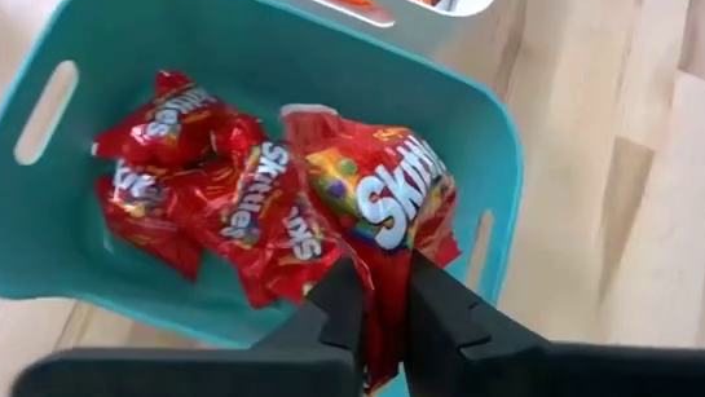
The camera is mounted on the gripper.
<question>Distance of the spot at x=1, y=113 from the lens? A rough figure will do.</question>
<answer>Approximately 15 centimetres</answer>
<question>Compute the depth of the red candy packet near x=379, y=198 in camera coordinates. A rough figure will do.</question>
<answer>Approximately 9 centimetres</answer>
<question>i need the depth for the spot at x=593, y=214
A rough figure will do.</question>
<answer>Approximately 28 centimetres</answer>
